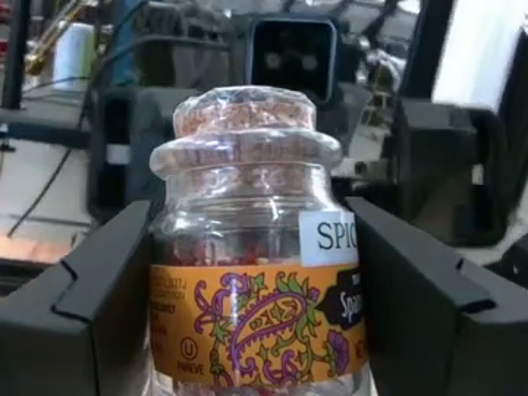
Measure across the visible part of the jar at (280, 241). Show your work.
True span ~ 3.6 cm
Edge pixels: (154, 241), (355, 241)
Span in pixels = 355 - 154 = 201 px
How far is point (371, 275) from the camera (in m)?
0.083
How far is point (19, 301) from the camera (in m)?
0.063
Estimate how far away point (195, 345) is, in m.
0.077
